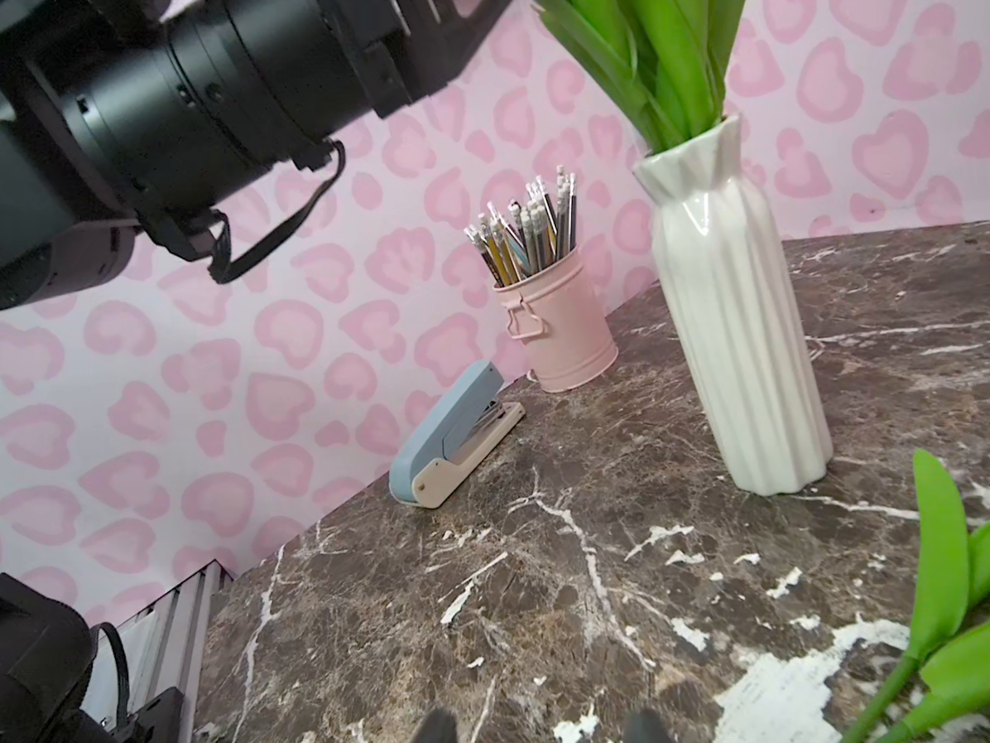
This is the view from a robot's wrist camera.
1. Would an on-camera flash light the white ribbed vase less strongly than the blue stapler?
no
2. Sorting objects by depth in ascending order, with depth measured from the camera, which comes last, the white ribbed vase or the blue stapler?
the blue stapler
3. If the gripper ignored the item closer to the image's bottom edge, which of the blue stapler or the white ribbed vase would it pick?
the white ribbed vase
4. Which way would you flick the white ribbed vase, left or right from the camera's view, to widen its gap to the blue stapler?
right
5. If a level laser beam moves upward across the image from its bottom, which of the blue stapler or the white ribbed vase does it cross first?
the blue stapler
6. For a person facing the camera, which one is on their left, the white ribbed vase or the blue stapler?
the white ribbed vase
